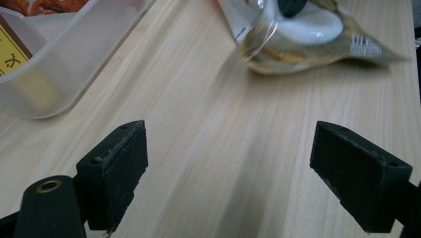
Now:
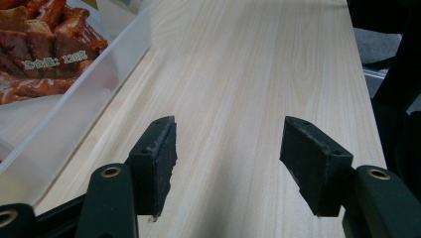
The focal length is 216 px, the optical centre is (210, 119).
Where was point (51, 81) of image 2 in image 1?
out of view
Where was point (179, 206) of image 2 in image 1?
[202, 126]
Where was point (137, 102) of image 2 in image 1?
[162, 27]
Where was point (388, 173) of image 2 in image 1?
on the gripper
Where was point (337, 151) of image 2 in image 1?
on the gripper
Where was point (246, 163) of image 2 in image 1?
[272, 94]
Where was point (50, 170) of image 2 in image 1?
[79, 78]
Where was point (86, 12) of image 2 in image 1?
out of view
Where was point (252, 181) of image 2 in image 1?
[277, 111]
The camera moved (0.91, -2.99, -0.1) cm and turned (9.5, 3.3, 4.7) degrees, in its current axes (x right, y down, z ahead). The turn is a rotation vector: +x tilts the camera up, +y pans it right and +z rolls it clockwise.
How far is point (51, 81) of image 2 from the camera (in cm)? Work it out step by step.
Same point in image 1: out of view, so can't triangulate
Depth ≈ 18.1 cm
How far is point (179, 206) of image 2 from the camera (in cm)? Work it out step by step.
Same point in image 1: (202, 126)
Lens distortion: small
Corrected for the turn = (202, 126) rotated by (-9.5, -3.3, -4.7) degrees = (191, 164)
Disparity in y = 164 − 206 = -42 px
Pixels from centre = 164 − 119 = 45 px
Depth = (focal length × move down − pixels from centre × move ahead) / disparity = (216 × (-2.99) − 45 × (-0.1)) / (-42) = (-645.84 − (-4.5)) / (-42) = -641.34 / (-42) = 15.3 cm
